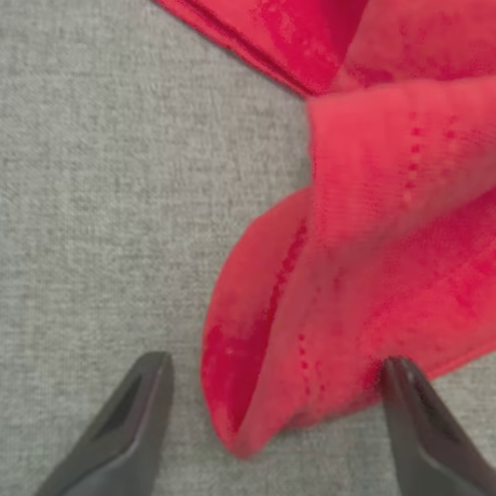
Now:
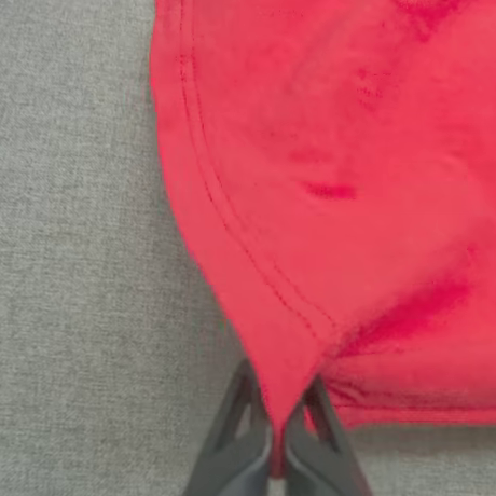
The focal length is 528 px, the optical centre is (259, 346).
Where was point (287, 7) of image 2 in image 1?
out of view
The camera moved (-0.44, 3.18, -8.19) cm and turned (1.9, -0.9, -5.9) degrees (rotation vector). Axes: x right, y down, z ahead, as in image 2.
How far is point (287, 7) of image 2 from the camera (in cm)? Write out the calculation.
Match in image 1: out of view, so can't triangulate
Depth ≈ 22.7 cm
